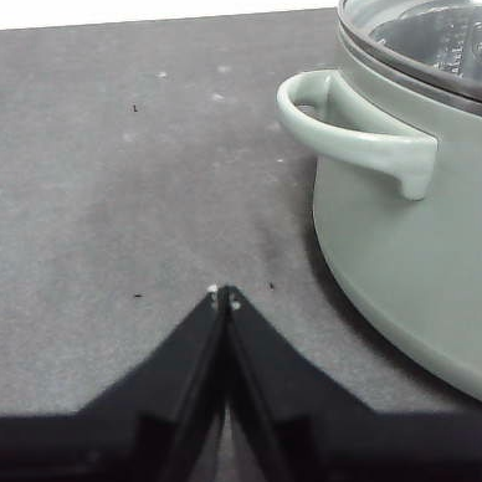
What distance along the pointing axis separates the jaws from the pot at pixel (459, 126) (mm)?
About 61 mm along the axis.
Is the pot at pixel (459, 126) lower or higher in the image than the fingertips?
In the image, the pot at pixel (459, 126) appears higher than the fingertips.
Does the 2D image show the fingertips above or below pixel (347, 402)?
The fingertips appear above pixel (347, 402) in the 2D image.
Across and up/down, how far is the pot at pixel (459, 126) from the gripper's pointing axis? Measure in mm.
Go 75 mm right and 28 mm up.
